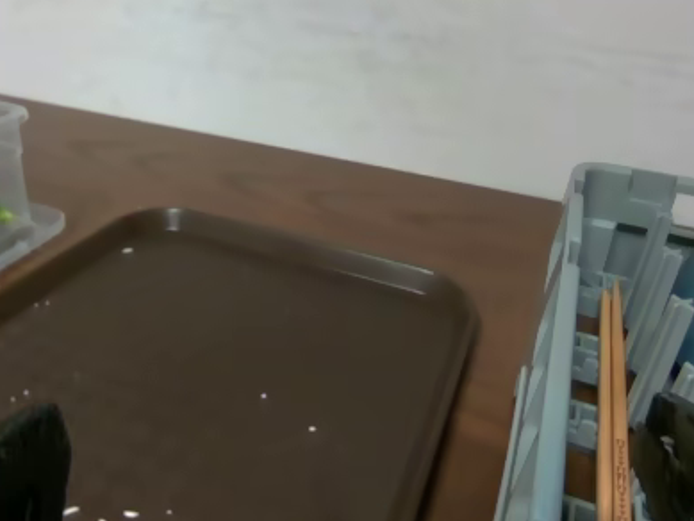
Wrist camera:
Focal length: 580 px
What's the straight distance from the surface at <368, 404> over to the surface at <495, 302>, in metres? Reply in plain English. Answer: Around 0.149 m, point to point.
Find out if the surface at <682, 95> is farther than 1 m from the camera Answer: No.
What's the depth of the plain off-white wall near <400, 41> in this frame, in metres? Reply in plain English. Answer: Maybe 0.576 m.
